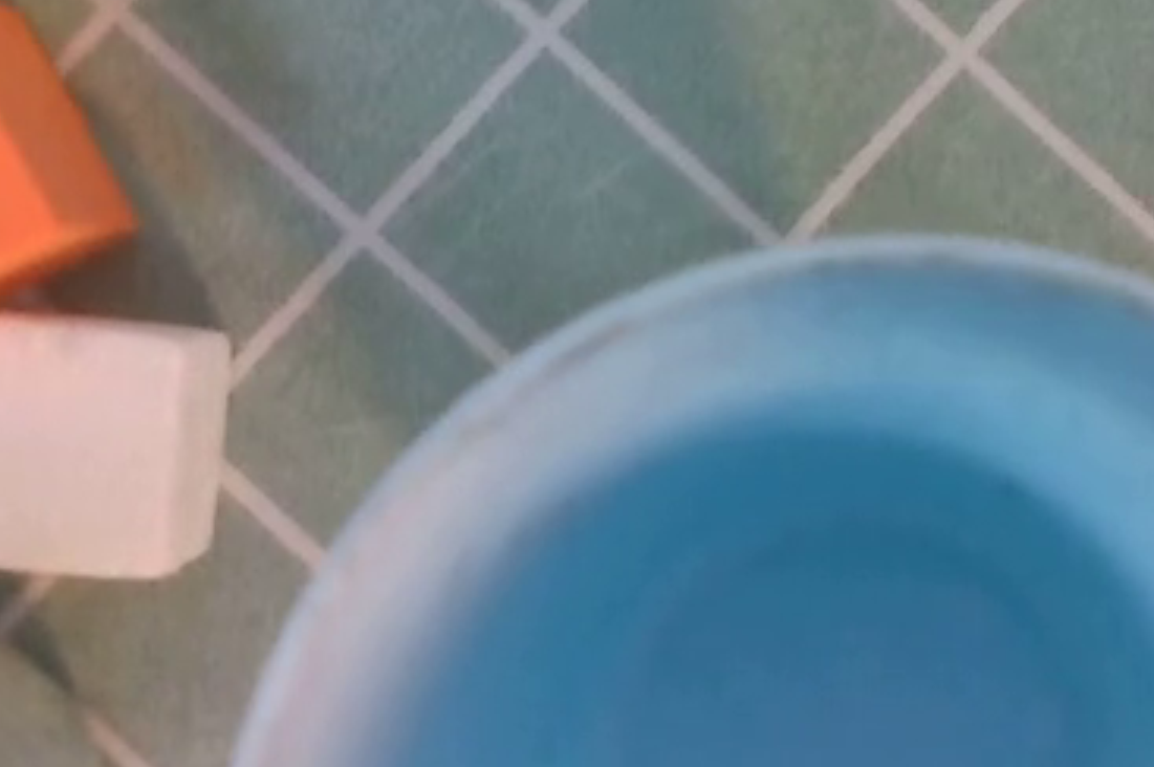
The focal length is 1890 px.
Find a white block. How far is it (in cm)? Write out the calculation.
Position in the image: (64, 444)
Endpoints: (63, 575), (78, 318)
Apparent span = sqrt((78 - 63)**2 + (575 - 318)**2) = 257 px
Physical span ~ 3.4 cm
Depth = focal length * physical span / apparent span = 1890 * 3.4 / 257 = 25.0 cm
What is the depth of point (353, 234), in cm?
27.7
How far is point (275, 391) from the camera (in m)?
0.28
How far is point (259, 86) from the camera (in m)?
0.28
